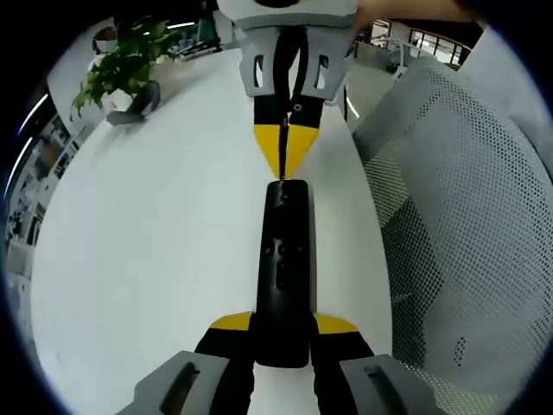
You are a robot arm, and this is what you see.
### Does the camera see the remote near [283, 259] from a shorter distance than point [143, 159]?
Yes.

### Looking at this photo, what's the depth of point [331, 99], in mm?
102

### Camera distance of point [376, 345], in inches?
4.3

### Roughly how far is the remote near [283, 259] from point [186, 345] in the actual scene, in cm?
11.4

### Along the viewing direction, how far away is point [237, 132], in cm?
22.6

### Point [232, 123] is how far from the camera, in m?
0.240

